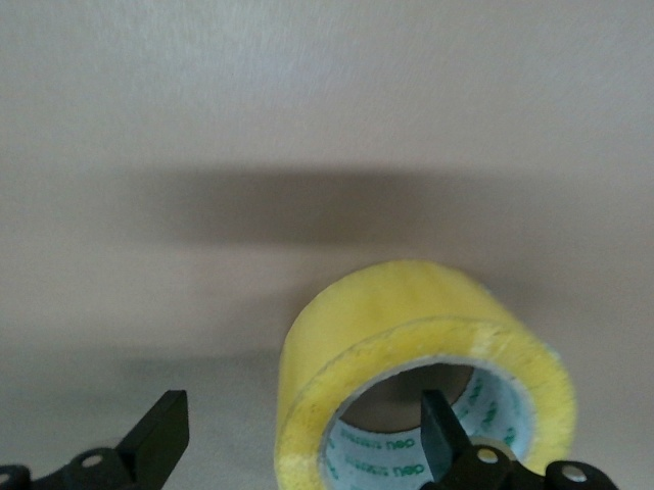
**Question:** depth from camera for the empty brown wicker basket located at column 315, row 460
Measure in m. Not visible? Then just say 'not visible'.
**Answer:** not visible

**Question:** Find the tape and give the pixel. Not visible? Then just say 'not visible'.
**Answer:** column 409, row 307

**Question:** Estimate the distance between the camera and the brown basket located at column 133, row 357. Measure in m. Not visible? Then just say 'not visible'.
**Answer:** not visible

